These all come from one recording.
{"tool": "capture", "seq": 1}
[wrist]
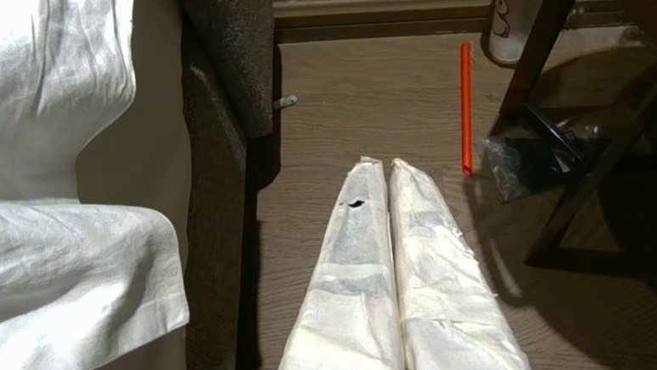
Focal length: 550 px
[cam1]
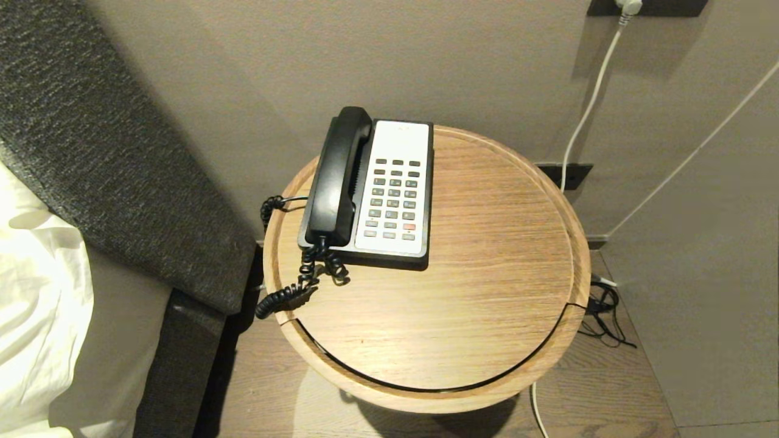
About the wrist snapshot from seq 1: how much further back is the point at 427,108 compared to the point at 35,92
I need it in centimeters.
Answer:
Roughly 64.2 cm.
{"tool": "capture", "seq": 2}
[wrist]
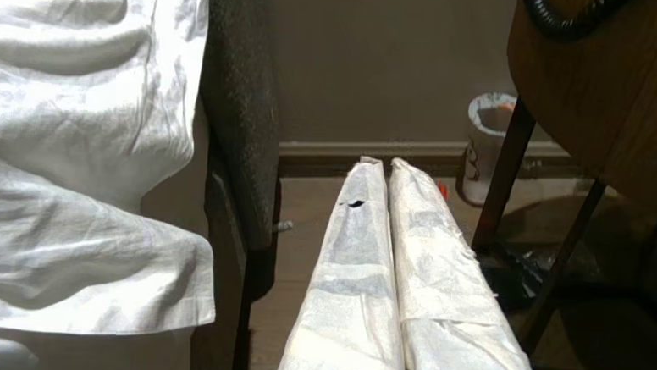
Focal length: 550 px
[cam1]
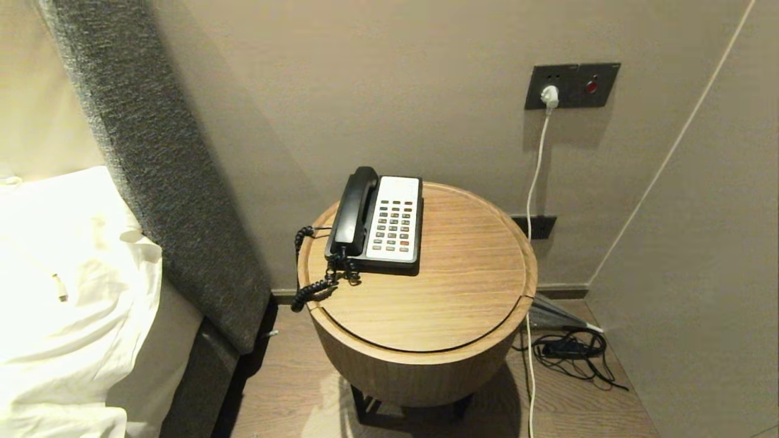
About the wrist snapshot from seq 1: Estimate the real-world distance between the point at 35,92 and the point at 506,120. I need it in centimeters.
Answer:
Roughly 73.4 cm in a straight line.
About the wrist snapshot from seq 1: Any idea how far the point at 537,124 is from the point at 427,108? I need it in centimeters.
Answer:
About 16.4 cm, straight-line.
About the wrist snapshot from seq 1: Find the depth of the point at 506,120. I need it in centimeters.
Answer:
Somewhere near 82.6 cm.
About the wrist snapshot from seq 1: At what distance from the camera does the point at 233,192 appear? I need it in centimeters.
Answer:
Close to 60.6 cm.
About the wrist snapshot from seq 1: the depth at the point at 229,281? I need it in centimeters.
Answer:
I'd say 56.2 cm.
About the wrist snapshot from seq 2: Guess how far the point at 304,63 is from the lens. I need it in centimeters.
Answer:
Depth: 85.0 cm.
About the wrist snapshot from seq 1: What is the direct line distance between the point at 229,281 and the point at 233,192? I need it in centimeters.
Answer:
Straight line: 10.2 cm.
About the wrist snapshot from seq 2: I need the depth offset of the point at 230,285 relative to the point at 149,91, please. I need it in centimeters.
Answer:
Estimated 33.7 cm.
